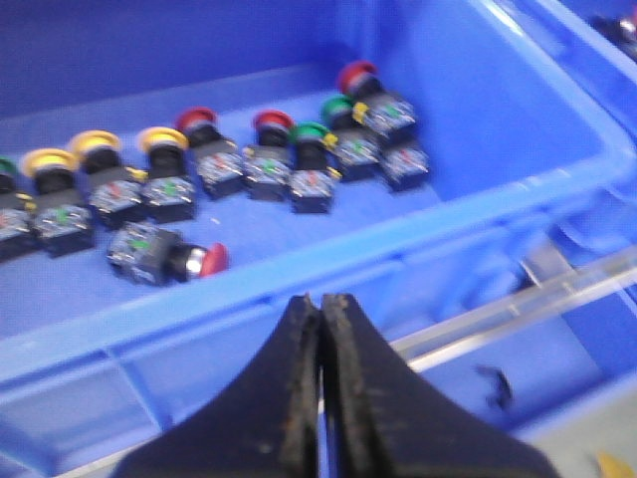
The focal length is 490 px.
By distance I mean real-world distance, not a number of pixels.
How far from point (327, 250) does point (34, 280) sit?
0.260 m

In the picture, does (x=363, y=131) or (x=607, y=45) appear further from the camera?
(x=363, y=131)

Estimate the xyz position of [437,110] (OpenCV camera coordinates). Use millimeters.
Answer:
(98, -89, 407)

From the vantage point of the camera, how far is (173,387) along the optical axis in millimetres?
266

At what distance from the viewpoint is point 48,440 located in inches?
9.99

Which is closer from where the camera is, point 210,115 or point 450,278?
point 450,278

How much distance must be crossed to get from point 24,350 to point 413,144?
0.336 metres

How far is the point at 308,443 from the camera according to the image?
0.234ft

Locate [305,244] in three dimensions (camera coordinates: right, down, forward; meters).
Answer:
(-0.012, 0.023, 0.401)

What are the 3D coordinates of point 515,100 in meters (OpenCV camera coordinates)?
(0.127, -0.076, 0.319)

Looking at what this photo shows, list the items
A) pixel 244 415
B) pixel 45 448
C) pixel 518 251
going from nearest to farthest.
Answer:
pixel 244 415 < pixel 45 448 < pixel 518 251

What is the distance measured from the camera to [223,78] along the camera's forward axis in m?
0.498

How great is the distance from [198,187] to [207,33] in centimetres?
14.5

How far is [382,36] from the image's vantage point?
1.510 feet

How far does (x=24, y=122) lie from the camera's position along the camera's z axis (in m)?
0.439

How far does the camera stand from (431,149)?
431 millimetres

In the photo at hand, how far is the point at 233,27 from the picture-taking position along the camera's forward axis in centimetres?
45.6

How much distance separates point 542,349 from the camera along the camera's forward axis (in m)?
0.936

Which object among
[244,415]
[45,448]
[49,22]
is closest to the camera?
[244,415]

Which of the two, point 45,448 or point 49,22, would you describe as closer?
point 45,448

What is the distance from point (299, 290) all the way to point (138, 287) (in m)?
0.188

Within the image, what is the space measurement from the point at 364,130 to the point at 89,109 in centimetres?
25.7

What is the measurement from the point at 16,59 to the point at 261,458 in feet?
1.450
